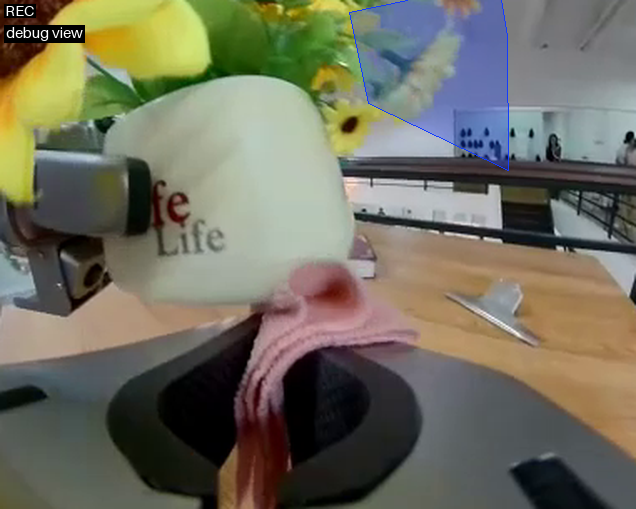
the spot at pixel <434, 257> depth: 61.8 cm
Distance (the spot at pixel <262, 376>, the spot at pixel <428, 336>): 34.7 cm
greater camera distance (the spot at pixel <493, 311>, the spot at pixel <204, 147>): The spot at pixel <493, 311>
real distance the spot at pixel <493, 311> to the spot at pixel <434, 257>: 23.9 cm
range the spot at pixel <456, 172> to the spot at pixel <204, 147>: 89.2 cm
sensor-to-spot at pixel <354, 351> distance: 8.3 cm
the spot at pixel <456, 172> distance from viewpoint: 77.3 cm
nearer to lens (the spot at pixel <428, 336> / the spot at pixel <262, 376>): The spot at pixel <262, 376>
